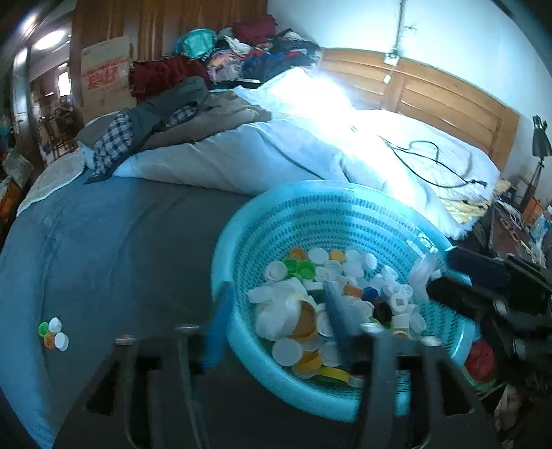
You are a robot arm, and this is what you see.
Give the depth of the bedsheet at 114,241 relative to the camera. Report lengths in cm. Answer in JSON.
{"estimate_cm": 34.4}
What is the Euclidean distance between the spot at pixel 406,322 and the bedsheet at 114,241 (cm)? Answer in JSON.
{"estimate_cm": 53.3}
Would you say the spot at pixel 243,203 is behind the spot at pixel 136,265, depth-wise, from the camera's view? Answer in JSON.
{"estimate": true}
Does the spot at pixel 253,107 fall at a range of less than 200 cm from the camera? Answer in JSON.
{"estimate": true}
